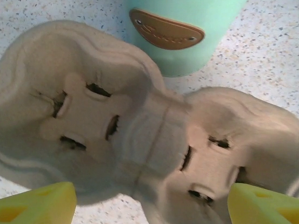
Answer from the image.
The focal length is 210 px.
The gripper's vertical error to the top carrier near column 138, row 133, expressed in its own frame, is 0.4 centimeters up.
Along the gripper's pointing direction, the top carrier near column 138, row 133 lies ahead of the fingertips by 4.5 centimeters.
